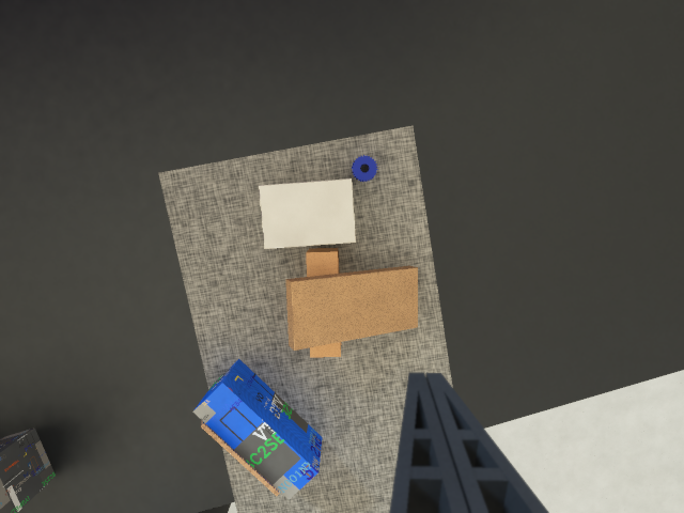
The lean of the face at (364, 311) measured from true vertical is 64°.
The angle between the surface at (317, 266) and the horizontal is 0°.
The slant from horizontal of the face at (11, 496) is 90°.
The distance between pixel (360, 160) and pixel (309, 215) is 8cm.
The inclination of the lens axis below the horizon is 83°.
